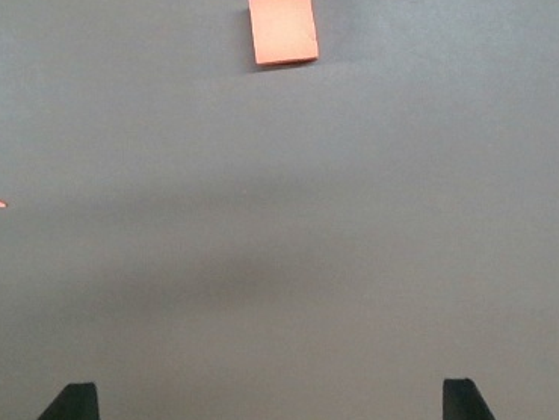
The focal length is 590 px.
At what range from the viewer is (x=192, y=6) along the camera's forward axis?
1.977 feet

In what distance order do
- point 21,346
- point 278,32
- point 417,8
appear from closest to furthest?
point 278,32
point 417,8
point 21,346

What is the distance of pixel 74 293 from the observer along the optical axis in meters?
0.68

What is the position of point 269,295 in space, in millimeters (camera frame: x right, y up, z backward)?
(-10, -94, -661)

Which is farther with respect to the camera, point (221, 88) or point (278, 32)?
point (221, 88)

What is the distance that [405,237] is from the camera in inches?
25.01

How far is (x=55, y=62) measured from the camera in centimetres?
62.6

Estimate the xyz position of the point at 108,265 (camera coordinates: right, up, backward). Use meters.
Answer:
(-0.191, -0.061, -0.669)

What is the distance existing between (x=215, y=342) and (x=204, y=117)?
255 millimetres

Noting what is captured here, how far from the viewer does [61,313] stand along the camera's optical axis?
0.69 m

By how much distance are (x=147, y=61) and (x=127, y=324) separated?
29.5 cm

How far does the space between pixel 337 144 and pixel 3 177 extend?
369 mm

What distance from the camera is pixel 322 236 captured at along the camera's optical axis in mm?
642

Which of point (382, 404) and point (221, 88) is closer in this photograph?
point (221, 88)

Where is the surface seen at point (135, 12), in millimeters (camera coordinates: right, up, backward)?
(-151, 207, -608)

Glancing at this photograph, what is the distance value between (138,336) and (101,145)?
22.0cm

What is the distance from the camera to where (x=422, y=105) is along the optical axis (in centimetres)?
60.4

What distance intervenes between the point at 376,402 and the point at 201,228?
0.28 metres

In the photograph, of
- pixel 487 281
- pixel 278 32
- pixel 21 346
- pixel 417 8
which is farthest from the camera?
pixel 21 346

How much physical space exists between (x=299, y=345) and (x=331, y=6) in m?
0.37

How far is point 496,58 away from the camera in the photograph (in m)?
0.59

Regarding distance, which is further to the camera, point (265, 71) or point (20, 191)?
point (20, 191)

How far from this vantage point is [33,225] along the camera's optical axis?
2.185ft
